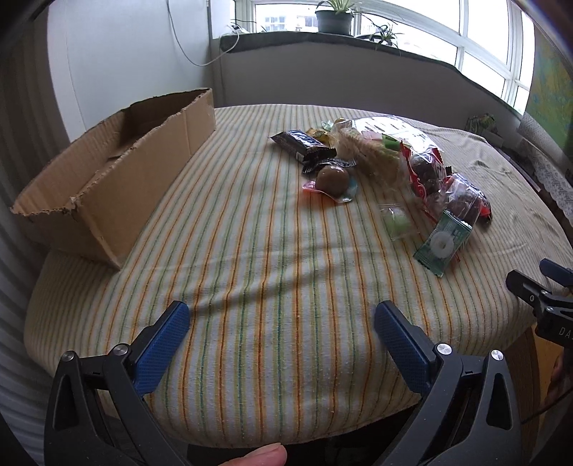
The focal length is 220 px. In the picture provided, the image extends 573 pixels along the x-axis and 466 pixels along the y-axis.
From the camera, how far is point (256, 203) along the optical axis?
0.164m

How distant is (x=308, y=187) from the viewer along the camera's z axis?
0.563ft

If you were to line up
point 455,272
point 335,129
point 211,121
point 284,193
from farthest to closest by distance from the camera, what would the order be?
point 211,121
point 335,129
point 284,193
point 455,272

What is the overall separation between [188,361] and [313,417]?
0.067 m

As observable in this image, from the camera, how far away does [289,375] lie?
0.290 ft

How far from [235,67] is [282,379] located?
85.6cm

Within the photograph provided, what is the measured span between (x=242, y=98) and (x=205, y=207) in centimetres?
72.8

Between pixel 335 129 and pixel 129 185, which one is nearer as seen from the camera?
pixel 129 185

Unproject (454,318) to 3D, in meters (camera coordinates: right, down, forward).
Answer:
(0.105, 0.049, 0.098)

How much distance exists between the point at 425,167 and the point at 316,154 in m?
0.100

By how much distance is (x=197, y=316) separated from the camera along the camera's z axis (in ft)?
0.346

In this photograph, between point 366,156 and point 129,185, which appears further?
point 366,156

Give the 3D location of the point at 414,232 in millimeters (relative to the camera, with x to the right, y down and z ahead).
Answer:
(100, -5, 145)

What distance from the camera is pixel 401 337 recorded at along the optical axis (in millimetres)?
76

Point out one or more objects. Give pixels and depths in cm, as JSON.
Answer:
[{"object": "dark chocolate bar", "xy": [303, 144], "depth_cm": 20.0}, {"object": "small green sweet", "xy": [395, 220], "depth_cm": 14.1}, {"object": "green packet", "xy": [442, 244], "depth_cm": 12.0}, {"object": "open cardboard box", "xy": [118, 172], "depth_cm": 10.8}, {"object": "striped tablecloth", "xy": [250, 280], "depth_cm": 12.0}, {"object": "round brown sweet", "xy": [332, 179], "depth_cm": 16.4}]

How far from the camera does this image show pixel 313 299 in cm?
11.2

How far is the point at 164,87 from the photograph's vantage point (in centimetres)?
36.4

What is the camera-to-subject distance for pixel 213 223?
150 millimetres
